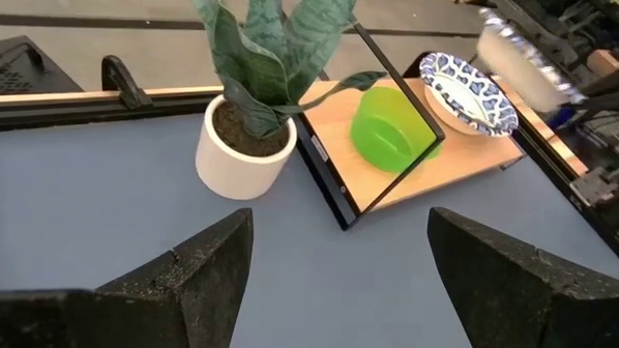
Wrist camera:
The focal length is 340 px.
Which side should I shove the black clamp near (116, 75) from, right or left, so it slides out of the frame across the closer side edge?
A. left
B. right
B
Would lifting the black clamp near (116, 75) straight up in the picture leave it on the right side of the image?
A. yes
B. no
B
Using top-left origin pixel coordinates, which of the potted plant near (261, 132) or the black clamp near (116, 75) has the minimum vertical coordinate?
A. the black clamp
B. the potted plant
A
